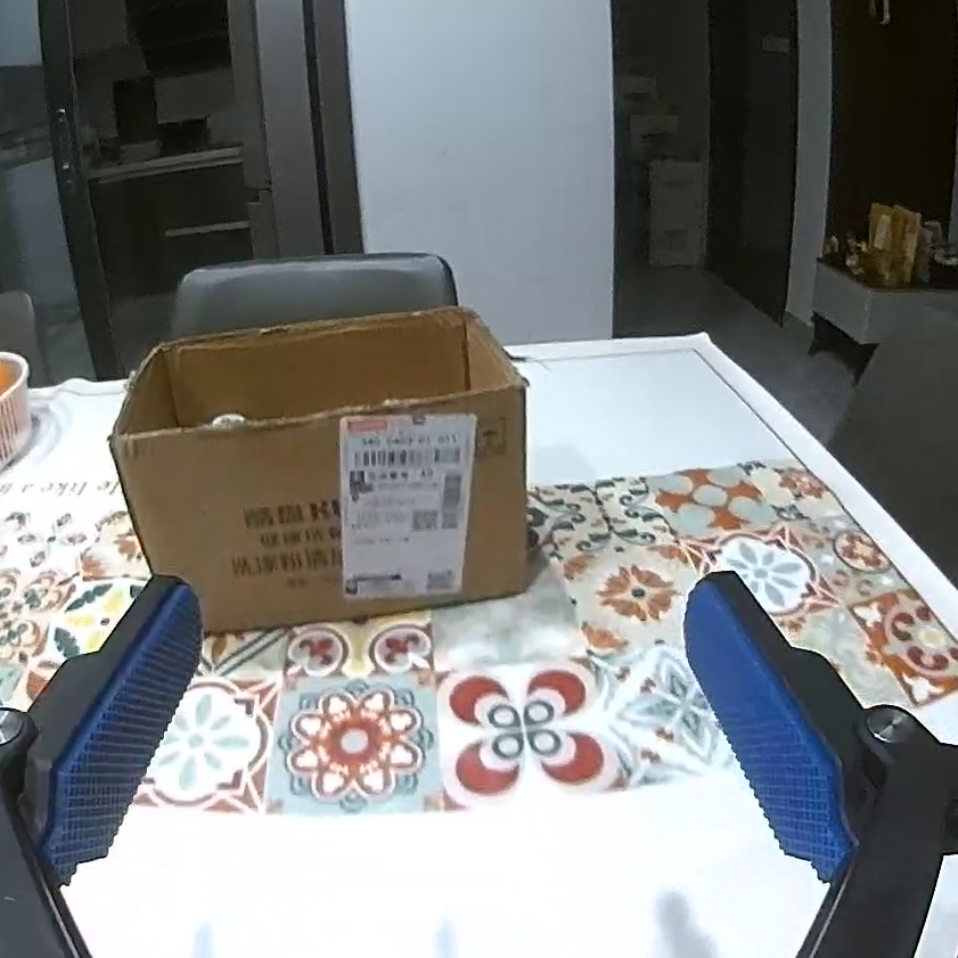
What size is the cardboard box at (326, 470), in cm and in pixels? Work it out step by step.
Physical span ≈ 22.6 cm
Opposite edges: (125, 493), (524, 449)
Span in the image = √((524 − 125)² + (493 − 449)²) = 401 px
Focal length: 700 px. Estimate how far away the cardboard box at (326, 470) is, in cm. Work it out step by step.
Distance = focal length × physical span ÷ span in the image = 700 × 22.6 ÷ 401 = 39.5 cm
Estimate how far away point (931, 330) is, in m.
0.54
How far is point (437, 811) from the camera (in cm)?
29.8
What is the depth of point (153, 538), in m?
0.38
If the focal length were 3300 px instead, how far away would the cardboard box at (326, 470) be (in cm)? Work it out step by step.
Distance = focal length × physical span ÷ span in the image = 3300 × 22.6 ÷ 401 = 186.0 cm
